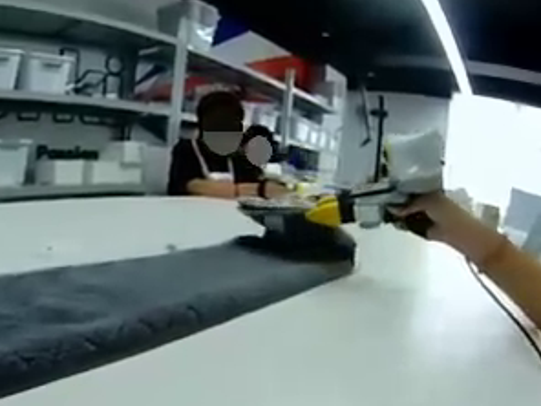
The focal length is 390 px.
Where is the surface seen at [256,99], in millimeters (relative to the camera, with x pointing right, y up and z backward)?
(-129, 1244, -4554)

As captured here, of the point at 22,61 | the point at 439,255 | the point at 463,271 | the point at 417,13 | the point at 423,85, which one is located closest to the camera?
the point at 463,271

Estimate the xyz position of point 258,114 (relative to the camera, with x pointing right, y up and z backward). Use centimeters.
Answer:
(-9.5, 88.4, -379.8)

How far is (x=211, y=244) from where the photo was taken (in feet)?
1.996

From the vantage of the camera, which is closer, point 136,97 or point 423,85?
point 136,97

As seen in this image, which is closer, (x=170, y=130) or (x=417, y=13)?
(x=170, y=130)

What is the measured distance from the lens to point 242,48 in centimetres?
434.8

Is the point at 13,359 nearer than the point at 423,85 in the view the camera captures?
Yes

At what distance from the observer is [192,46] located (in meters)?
2.877

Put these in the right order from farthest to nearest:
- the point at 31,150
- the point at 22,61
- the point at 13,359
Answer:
the point at 31,150 → the point at 22,61 → the point at 13,359

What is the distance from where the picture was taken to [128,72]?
3.051 metres

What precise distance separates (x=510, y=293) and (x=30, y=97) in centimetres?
224.7

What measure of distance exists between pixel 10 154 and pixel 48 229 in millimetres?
1765

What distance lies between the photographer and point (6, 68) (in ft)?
5.535

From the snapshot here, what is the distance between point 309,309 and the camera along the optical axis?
363 millimetres

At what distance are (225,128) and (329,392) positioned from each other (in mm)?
1665

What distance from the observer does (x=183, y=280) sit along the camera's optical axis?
1.161 feet

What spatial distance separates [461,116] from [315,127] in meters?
2.814

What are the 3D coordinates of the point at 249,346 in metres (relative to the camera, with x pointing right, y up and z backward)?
(-0.014, -0.103, -0.265)

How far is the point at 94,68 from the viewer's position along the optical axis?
9.171ft

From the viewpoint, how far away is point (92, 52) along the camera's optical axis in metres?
2.750

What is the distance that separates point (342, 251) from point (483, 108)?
6093mm

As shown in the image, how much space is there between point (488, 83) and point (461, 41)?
1246 mm
